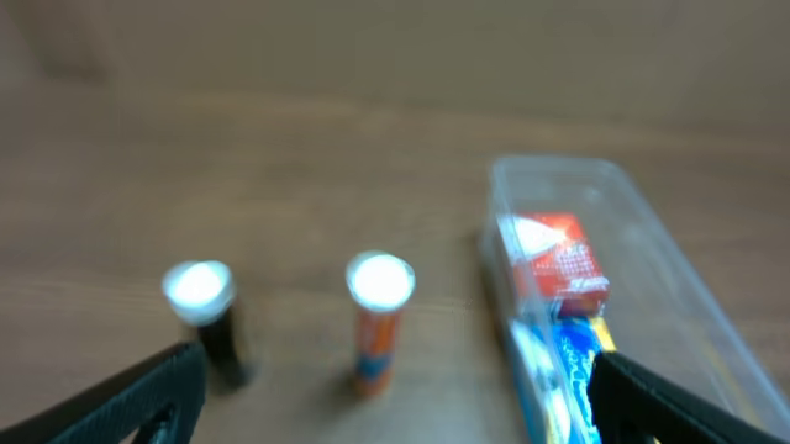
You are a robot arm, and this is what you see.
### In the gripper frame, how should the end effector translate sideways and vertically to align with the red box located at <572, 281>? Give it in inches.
right by 5.7 inches, down by 4.6 inches

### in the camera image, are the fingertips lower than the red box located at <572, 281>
yes

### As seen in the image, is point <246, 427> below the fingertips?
yes

